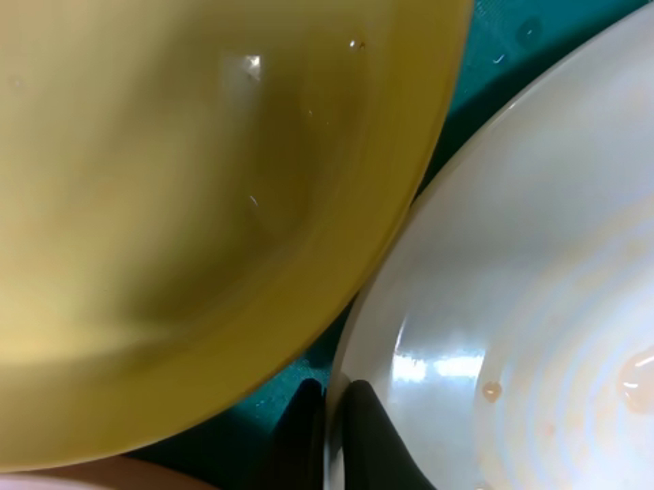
vertical error from the gripper's centerline to the yellow-green plate at (142, 204), wrist view = up 4.1 cm
forward gap from the jaw tips along the approach axis to the yellow-green plate at (142, 204) = 1.1 cm
the yellow-green plate at (142, 204) lateral offset from jaws = left 3.7 cm
